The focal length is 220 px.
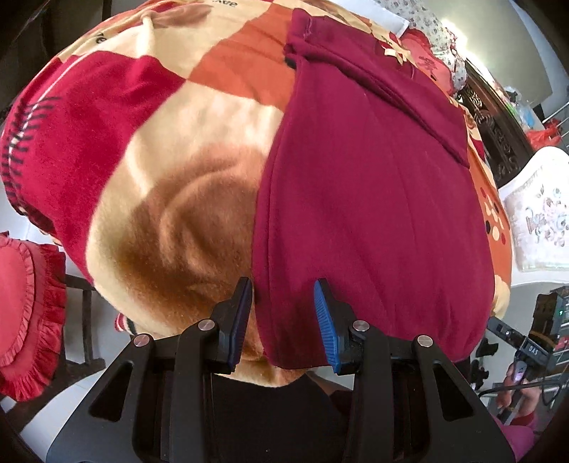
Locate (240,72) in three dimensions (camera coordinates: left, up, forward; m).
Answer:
(0.040, 0.157, 0.171)

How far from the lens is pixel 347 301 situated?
13.0 cm

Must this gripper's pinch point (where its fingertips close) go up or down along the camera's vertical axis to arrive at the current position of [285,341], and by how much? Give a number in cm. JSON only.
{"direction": "down", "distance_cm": 2.8}

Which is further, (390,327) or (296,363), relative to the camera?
(390,327)

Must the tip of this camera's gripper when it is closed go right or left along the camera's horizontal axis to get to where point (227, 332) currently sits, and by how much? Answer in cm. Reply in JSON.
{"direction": "left", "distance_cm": 2.0}

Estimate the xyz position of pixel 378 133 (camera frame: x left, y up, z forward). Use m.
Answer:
(-0.099, 0.102, 0.193)

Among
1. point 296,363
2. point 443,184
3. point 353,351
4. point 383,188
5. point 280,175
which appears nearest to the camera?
point 353,351

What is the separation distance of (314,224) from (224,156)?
76mm

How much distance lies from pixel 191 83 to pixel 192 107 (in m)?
0.033

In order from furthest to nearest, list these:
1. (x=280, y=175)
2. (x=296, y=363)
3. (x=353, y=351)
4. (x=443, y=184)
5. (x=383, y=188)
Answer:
(x=443, y=184)
(x=383, y=188)
(x=280, y=175)
(x=296, y=363)
(x=353, y=351)

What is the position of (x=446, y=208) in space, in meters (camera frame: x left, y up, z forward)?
(-0.206, 0.030, 0.215)

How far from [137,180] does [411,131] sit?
32.2cm

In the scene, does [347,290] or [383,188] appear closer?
[347,290]

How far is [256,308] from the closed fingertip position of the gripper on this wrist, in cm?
2.0

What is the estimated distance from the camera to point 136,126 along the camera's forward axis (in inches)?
4.31

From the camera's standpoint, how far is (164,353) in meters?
0.065

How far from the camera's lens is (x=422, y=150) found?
9.32 inches

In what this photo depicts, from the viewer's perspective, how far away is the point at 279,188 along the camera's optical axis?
0.136 metres

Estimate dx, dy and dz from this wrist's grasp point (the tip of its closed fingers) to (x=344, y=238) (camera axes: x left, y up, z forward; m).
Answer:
(-0.042, 0.031, 0.011)

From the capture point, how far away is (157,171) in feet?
0.366

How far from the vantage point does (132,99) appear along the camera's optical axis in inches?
4.32

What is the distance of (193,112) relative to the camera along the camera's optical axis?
0.455 ft

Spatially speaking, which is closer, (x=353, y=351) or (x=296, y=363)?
(x=353, y=351)

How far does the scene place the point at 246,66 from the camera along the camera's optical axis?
0.176 metres

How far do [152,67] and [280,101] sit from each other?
12.3cm

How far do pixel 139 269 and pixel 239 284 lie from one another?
5.5 centimetres

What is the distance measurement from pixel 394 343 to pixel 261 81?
23.1cm
